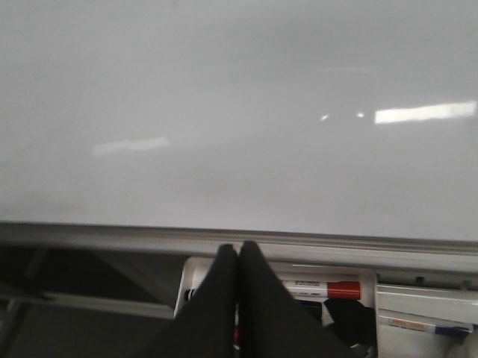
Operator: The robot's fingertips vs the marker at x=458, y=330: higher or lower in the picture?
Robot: higher
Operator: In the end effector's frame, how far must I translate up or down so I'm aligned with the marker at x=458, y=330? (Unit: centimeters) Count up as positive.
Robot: -19.2
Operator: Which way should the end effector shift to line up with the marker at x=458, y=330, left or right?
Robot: right
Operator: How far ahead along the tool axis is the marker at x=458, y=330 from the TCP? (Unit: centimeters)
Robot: 17.2
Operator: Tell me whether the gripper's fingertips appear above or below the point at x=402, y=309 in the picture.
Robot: above
